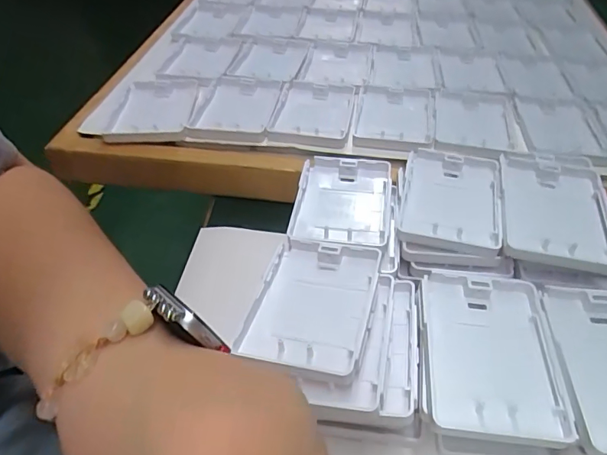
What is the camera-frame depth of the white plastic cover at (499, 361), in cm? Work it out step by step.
Edges: (499, 277), (499, 442)
Physical size parallel to the image plane ≈ 8.6 cm
Apparent size = 442 − 277 = 165 px
Focal length ≈ 450 px
Distance from the camera = focal length × physical size / apparent size = 450 × 8.6 / 165 = 23.5 cm
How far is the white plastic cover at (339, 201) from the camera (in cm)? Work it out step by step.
Edges: (294, 202), (390, 201)
Physical size parallel to the image plane ≈ 7.0 cm
Apparent size = √((390 − 294)² + (202 − 201)²) = 96 px
Distance from the camera = focal length × physical size / apparent size = 450 × 7.0 / 96 = 32.8 cm
